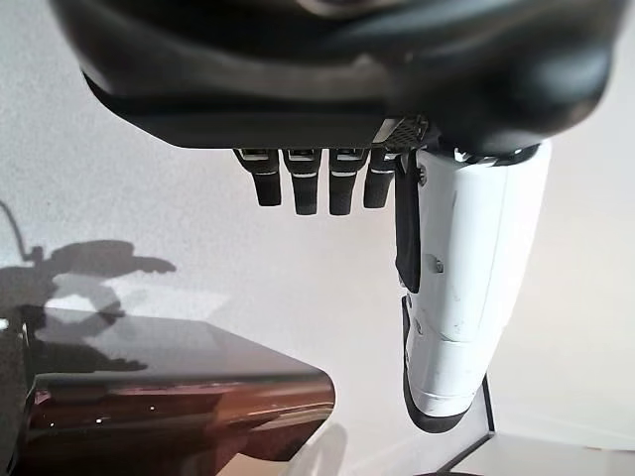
Depth estimate for the surface at column 86, row 97, please. Report lengths in inches. Return JSON. Answer: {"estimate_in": 19.2}
